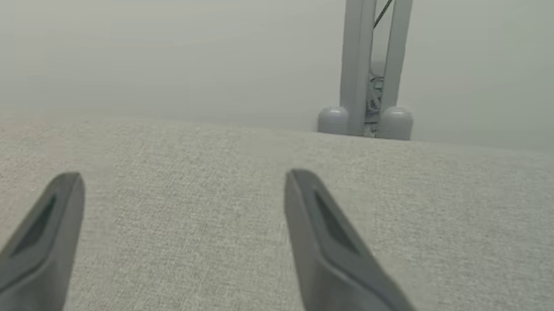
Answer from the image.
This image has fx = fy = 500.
The camera is separated from the point at (416,129) by twenty-eight inches.
Between the point at (70,52) and the point at (267,274), the lens is nearest to the point at (267,274).
The distance from the camera to the point at (88,90) comes out to twenty-eight inches.
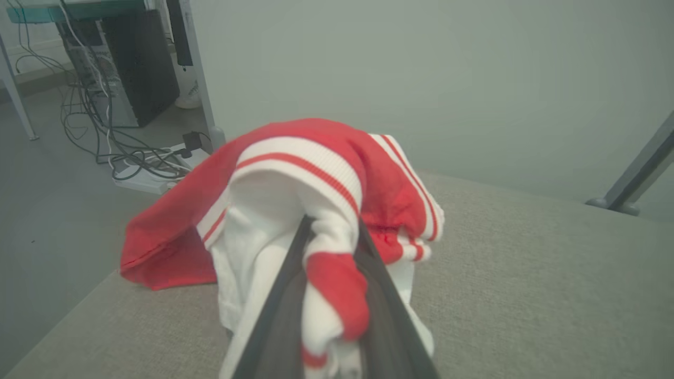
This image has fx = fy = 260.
The camera is separated from the point at (233,40) by twenty-two inches.
Between the point at (129,324) and the computer tower at (137,63), the lens is nearest to the point at (129,324).
The distance from the camera to the point at (102,98) comes out to forty-four inches.
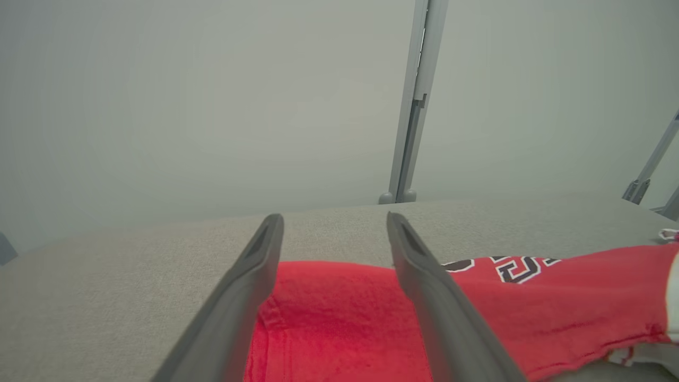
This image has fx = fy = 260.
The camera is separated from the pale wall at (159,95) by twenty inches.
Between the point at (293,363) and the upright grey metal post at (411,106), the lens is nearest to the point at (293,363).
The distance from the camera to the point at (327,32) comes out to twenty-one inches.
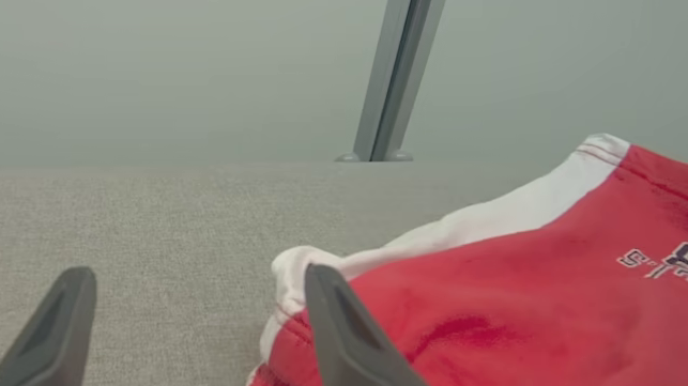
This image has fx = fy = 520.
The camera is separated from the point at (26,248) by nine inches.
Between the point at (199,132) and the point at (19,384), the lens is nearest to the point at (19,384).
The distance from the camera to the point at (216,117) comes out to twenty-five inches.
